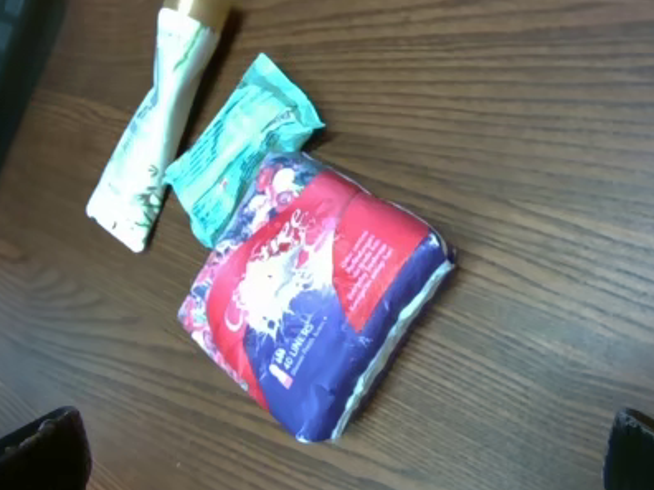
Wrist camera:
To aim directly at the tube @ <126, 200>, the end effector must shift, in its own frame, down.
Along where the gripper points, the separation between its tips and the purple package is 181mm.
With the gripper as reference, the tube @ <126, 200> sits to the left.
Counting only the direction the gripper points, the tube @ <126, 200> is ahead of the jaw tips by 329mm.
